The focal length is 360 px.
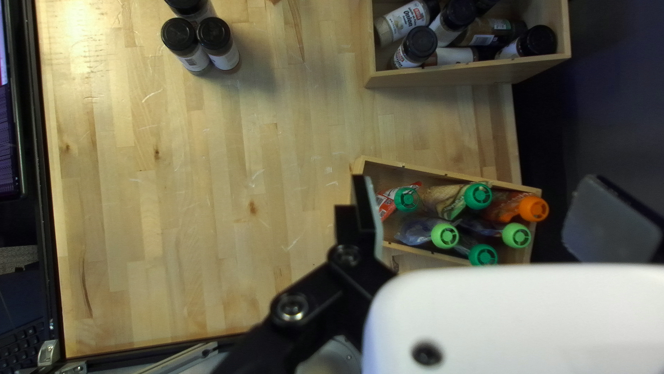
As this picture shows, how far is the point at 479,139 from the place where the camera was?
624mm

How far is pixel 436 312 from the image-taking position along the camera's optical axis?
8.0cm

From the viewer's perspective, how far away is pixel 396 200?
580mm

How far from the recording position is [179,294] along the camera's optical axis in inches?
22.74

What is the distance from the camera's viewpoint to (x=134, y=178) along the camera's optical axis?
1.886ft

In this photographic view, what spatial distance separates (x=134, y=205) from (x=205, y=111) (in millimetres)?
188

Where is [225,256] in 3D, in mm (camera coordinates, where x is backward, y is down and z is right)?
(-585, 121, -159)

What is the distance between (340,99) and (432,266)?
1.050 ft

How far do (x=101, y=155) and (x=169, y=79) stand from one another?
0.160 m

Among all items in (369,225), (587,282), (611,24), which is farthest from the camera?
(611,24)

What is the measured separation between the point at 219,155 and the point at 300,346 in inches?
20.52

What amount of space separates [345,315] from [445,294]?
40 mm

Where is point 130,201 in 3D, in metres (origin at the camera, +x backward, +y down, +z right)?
(-0.574, 0.032, -0.307)

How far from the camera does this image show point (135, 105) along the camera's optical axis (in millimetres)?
577

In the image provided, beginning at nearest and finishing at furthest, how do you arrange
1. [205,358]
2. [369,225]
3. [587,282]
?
[587,282] → [369,225] → [205,358]

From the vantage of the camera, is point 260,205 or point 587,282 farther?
point 260,205

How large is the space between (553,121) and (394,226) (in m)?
0.432

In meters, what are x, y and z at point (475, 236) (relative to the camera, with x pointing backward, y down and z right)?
(-0.592, 0.090, 0.246)

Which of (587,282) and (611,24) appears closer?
(587,282)

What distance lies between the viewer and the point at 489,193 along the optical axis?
17.52 inches

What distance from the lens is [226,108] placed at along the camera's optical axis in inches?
23.20

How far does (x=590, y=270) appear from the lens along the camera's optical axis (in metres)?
0.090

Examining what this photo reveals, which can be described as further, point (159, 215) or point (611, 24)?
point (611, 24)
